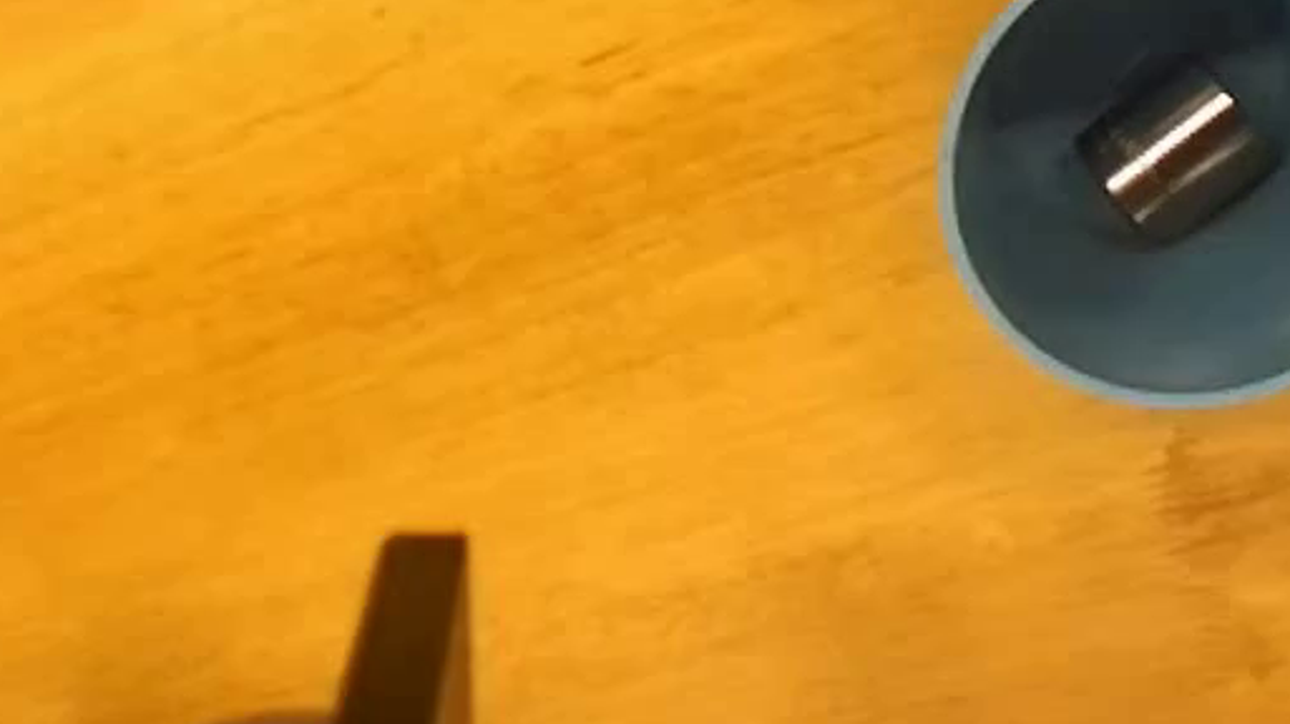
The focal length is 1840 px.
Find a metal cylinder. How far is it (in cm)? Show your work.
Position in the image: (1168, 147)
Edge pixels: (1108, 200), (1237, 104)
Size in the image = √((1237 − 1108)² + (200 − 104)²) = 161 px
Actual size ≈ 2.9 cm
Distance from the camera = focal length × actual size / size in the image = 1840 × 2.9 / 161 = 33.1 cm
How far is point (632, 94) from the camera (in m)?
0.38
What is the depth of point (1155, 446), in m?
0.39
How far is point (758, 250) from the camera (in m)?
0.39
